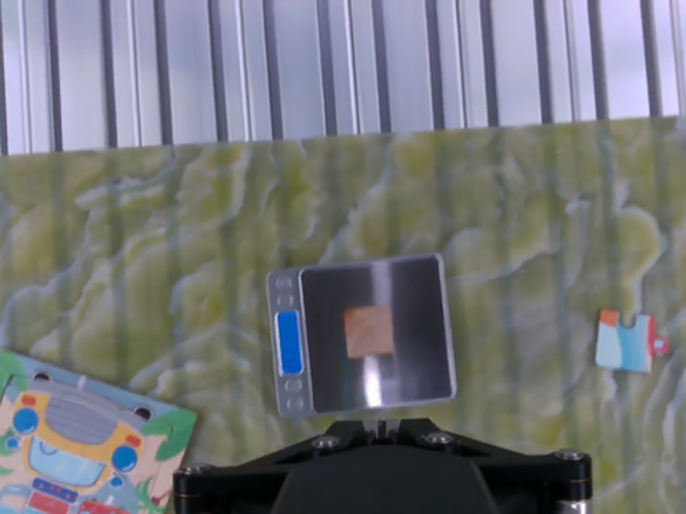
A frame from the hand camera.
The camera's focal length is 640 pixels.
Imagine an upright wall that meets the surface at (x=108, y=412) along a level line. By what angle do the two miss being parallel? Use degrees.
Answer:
88 deg.
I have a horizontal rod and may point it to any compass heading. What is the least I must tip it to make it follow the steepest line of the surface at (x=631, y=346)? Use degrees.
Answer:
1 deg.
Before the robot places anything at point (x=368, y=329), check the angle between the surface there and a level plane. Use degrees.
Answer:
2 deg.
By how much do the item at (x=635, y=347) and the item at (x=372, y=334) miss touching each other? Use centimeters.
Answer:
10.7 centimeters.
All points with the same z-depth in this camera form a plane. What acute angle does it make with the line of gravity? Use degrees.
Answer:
86 deg.
